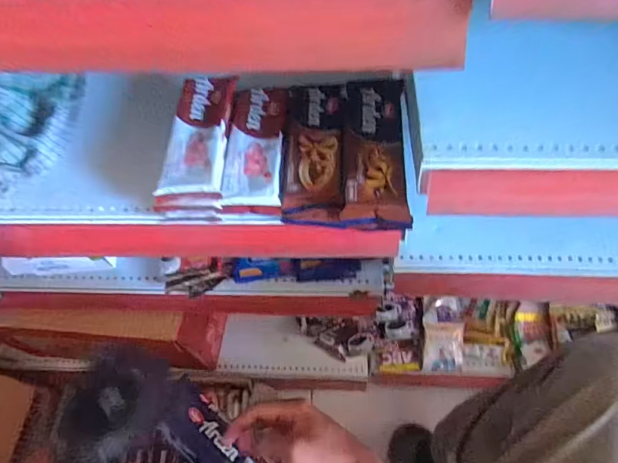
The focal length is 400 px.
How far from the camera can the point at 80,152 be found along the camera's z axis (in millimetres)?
494

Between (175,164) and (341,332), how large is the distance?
56.8 centimetres

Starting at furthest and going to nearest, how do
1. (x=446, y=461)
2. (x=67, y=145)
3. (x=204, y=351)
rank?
(x=204, y=351)
(x=446, y=461)
(x=67, y=145)

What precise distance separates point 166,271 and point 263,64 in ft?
1.367

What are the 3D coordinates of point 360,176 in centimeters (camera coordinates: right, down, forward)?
(5.0, -5.2, 38.1)

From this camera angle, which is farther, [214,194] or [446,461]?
[446,461]

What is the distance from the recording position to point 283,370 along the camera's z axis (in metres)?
0.874

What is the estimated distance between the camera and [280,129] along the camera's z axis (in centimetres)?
44.8

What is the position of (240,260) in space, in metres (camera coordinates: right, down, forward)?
(-0.099, 0.043, 0.595)

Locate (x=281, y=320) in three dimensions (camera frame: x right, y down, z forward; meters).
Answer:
(-0.059, 0.196, 0.887)

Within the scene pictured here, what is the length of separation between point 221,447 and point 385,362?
50.5cm

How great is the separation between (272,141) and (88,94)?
287mm

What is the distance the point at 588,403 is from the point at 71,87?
0.685 m

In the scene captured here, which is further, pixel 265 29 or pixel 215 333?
pixel 215 333

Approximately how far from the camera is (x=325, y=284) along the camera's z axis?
612 mm

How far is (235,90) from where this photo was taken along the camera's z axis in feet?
1.558

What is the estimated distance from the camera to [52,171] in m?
0.474

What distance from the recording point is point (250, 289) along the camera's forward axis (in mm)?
606

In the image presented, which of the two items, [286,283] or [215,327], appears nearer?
[286,283]

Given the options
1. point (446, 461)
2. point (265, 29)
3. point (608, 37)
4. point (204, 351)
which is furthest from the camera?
point (204, 351)

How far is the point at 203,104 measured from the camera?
0.455 m

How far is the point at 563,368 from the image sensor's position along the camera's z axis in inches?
15.32

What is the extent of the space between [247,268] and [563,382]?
1.343ft
